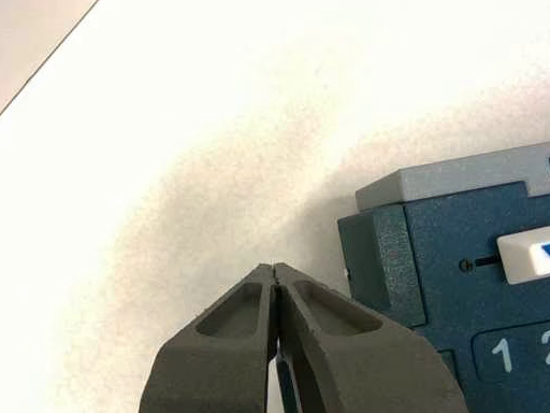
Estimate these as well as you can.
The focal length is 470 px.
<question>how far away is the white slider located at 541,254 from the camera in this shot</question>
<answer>14.0 centimeters.</answer>
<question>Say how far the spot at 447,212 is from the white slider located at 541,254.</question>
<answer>2.8 centimeters.</answer>
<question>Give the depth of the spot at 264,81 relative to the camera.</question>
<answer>24.8 centimeters.</answer>
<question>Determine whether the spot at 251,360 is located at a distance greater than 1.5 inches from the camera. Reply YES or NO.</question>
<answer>YES.</answer>
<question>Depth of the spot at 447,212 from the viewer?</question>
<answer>15.3 centimeters.</answer>
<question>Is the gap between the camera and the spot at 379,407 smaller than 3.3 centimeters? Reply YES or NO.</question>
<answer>NO.</answer>
